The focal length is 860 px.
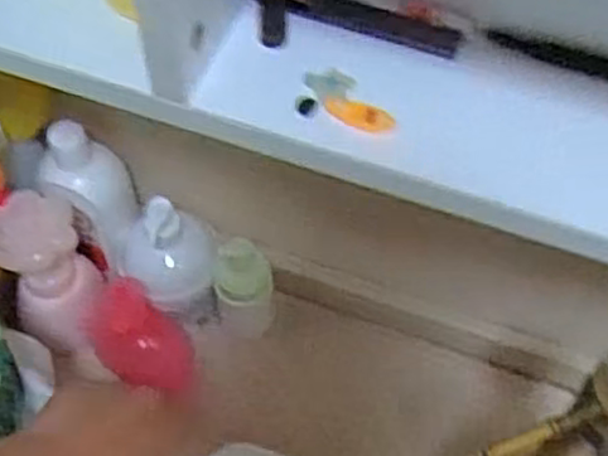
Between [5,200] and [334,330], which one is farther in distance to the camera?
[334,330]

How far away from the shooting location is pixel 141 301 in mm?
665

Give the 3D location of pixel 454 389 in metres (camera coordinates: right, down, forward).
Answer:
(0.132, 0.142, 0.747)

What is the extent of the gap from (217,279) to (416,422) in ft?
0.71

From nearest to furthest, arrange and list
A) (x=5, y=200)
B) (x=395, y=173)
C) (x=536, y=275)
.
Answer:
(x=395, y=173), (x=5, y=200), (x=536, y=275)

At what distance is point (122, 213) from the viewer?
71.3cm

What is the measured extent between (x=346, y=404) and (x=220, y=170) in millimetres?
238

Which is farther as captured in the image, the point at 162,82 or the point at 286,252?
the point at 286,252

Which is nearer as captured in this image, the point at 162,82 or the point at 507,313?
the point at 162,82

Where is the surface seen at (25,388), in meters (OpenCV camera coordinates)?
(-0.179, 0.104, 0.550)

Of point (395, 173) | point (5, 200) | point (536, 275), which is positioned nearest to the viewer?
point (395, 173)

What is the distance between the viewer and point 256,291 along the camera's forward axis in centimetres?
71.2

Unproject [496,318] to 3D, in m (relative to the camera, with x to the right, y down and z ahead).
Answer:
(0.167, 0.078, 0.743)

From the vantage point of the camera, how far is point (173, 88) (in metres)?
0.43

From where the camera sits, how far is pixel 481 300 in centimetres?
74.6

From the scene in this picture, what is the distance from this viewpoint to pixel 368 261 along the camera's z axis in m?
0.76

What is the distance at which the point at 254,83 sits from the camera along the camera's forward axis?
1.414 ft

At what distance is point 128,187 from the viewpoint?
721 millimetres

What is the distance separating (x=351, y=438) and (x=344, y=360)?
70mm

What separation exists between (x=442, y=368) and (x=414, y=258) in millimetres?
99

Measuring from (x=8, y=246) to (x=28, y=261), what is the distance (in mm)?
20

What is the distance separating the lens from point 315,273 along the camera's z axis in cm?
76.9

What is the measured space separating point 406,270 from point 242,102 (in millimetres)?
366
